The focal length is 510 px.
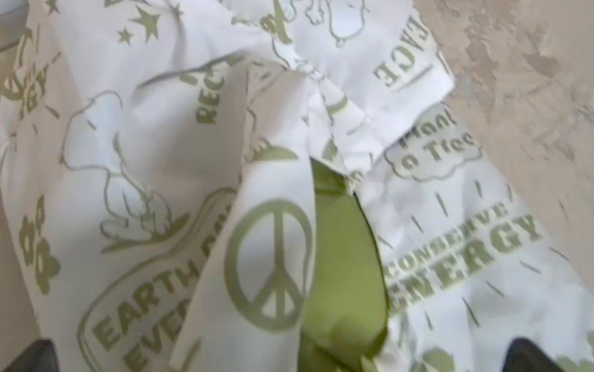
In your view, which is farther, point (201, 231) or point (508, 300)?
point (508, 300)

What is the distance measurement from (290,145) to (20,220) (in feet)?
0.380

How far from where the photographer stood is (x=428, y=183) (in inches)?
8.97

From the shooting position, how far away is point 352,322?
0.222m

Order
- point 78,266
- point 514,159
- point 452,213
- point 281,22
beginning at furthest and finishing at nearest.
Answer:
point 514,159 → point 452,213 → point 281,22 → point 78,266

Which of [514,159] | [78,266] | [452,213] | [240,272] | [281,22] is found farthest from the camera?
[514,159]

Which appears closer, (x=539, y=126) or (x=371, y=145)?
(x=371, y=145)

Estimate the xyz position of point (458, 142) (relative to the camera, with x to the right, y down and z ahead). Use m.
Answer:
(0.073, -0.020, 0.235)

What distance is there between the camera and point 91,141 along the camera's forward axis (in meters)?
0.168

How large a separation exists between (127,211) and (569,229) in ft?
0.657

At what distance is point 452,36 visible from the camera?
285 mm

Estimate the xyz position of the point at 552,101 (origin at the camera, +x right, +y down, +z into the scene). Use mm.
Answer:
(138, -44, 277)

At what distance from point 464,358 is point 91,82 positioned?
0.554 feet

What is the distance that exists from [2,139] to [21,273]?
0.171 ft

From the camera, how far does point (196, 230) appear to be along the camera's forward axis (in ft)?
0.611

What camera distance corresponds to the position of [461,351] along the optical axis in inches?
8.43

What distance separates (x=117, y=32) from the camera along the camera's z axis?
0.176m

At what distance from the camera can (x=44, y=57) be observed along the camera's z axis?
181 mm

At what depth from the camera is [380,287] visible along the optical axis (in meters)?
0.228

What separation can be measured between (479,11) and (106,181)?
0.233m

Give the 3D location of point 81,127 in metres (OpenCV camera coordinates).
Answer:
(-0.072, -0.019, 0.167)

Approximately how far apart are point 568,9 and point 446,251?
0.183 m

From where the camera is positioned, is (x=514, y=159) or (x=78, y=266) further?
(x=514, y=159)
